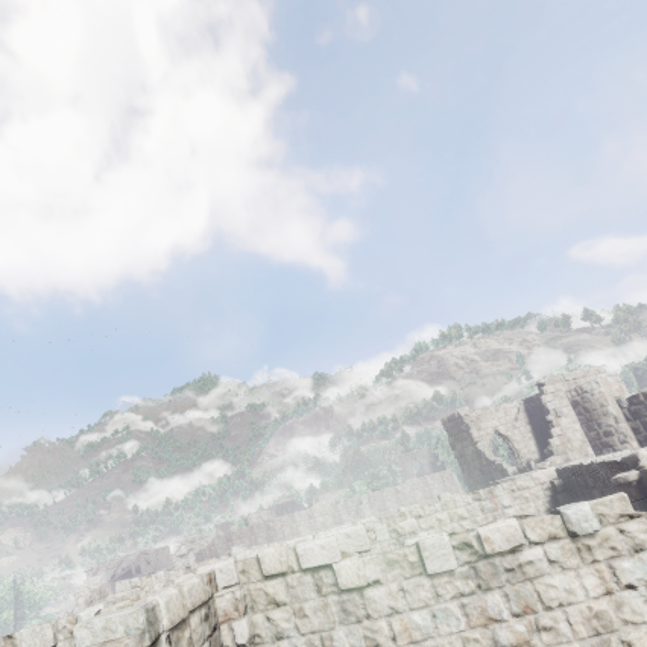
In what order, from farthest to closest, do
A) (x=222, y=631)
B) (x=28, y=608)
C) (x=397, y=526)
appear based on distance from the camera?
(x=28, y=608), (x=397, y=526), (x=222, y=631)

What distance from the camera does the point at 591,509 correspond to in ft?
22.5

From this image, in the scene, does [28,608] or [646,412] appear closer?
[646,412]

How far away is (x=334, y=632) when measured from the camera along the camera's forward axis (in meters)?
6.36

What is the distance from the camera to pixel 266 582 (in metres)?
6.69

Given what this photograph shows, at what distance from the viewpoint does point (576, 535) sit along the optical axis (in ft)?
22.2

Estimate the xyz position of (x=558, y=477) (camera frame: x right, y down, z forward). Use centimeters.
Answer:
(729, 509, 1589)

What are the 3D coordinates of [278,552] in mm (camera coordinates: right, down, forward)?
(-677, 3449, 6761)

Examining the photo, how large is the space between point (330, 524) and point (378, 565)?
160 ft

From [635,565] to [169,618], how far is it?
6083 millimetres

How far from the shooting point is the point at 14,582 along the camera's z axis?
53993mm

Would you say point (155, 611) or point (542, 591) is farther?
point (542, 591)

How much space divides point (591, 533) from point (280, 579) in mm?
4352

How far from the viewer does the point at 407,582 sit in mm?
6600

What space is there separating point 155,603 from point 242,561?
8.08ft

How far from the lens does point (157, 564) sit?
61970mm

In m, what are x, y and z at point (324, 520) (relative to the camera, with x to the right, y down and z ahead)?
(-0.08, 22.33, 51.73)

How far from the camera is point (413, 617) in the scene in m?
6.43

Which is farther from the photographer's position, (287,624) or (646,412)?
(646,412)

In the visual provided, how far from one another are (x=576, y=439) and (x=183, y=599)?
23.7 meters

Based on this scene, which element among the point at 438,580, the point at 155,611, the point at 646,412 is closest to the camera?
the point at 155,611

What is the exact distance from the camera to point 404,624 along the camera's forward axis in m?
6.39

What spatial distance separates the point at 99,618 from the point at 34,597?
72.2 metres
